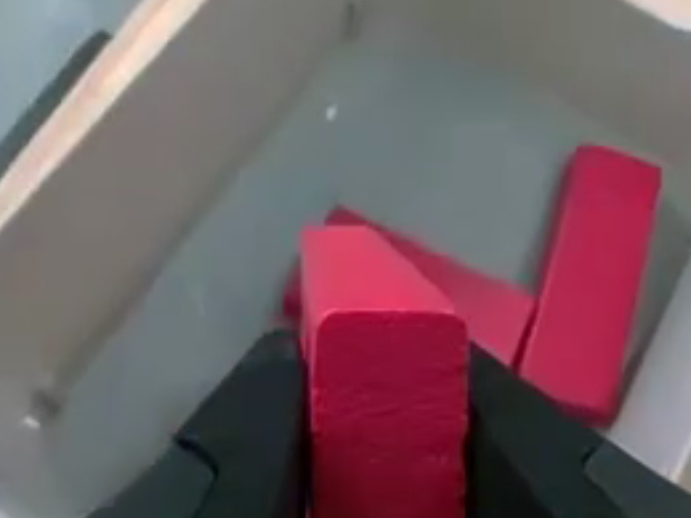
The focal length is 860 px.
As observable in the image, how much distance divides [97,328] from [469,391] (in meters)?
0.157

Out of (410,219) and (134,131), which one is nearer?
(134,131)

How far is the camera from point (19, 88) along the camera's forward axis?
1141 millimetres

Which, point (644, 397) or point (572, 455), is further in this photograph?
point (644, 397)

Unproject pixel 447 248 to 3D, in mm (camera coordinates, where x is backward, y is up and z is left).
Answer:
(-248, 3, -29)

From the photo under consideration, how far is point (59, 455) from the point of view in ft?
0.710

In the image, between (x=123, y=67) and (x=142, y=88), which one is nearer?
(x=142, y=88)

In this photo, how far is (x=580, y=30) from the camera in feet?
0.810

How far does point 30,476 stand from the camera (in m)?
0.196

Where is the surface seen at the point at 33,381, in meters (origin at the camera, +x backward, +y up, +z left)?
(-0.208, -0.030, 0.077)

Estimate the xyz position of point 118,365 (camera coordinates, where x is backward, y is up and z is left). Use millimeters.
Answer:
(-227, -28, 61)

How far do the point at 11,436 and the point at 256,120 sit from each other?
10.8 centimetres

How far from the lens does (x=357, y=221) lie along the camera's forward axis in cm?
24.5

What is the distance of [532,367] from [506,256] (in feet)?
0.123

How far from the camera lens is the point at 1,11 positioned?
1.183 meters

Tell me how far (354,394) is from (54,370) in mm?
155

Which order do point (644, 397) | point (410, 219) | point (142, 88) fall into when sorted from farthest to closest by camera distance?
point (410, 219)
point (644, 397)
point (142, 88)

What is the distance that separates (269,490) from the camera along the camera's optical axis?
6.7 centimetres

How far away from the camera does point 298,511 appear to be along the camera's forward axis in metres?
0.075

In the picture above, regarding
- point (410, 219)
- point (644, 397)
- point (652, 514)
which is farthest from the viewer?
point (410, 219)

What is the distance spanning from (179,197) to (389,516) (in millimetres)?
160

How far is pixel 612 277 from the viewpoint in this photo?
0.775 ft

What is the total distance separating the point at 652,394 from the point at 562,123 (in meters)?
0.090
